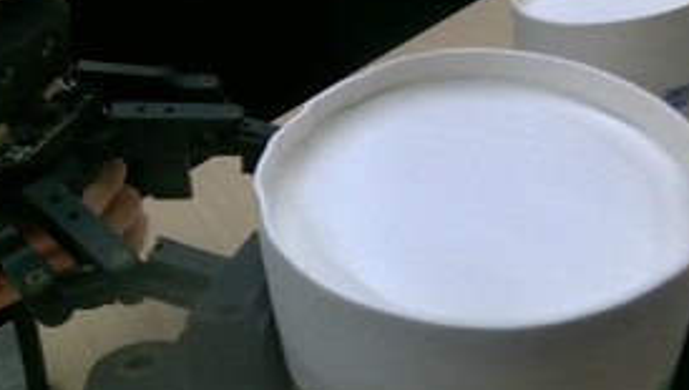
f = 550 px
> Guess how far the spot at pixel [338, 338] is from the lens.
approximately 5.8 centimetres
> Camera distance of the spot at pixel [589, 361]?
approximately 5.2 centimetres
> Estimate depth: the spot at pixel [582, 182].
approximately 6.6 centimetres
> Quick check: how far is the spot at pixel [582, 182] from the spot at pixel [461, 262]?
approximately 2.0 centimetres
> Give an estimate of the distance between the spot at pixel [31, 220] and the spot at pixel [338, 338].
approximately 16.9 centimetres
